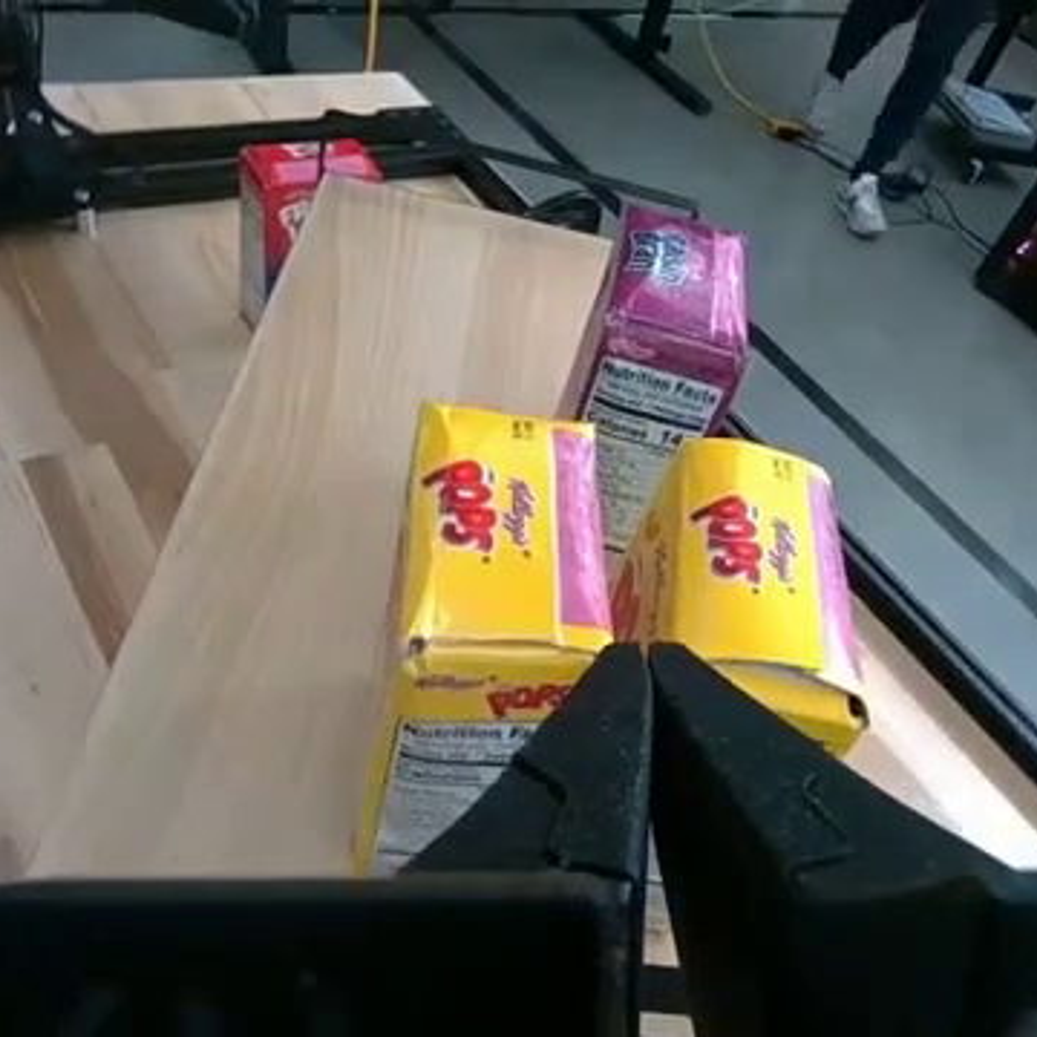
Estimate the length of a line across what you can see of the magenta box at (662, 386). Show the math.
True size ≈ 4.0 cm
Edge pixels: (591, 368), (727, 403)
Size in the image = sqrt((727 - 591)^2 + (403 - 368)^2) = 140 px
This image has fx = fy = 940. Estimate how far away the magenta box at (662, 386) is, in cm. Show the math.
Depth = focal length * true size / size in the image = 940 * 4.0 / 140 = 26.9 cm
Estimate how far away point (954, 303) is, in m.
2.844
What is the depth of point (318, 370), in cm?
39.6
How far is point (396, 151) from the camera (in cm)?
79.4
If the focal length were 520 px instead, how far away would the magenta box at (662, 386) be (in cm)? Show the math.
Depth = focal length * true size / size in the image = 520 * 4.0 / 140 = 14.9 cm
